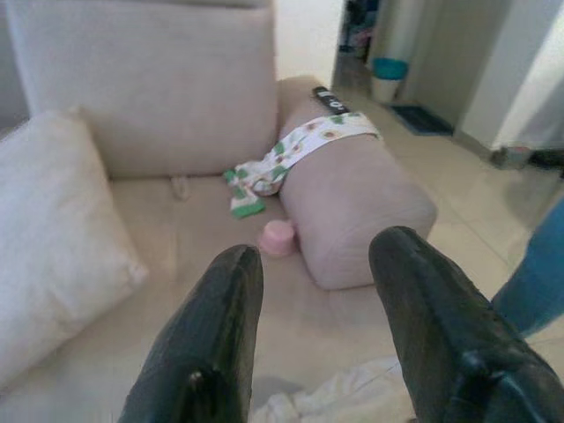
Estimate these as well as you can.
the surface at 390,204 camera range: 62cm
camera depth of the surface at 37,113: 77cm
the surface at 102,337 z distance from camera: 54cm
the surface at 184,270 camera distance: 66cm
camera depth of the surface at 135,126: 84cm
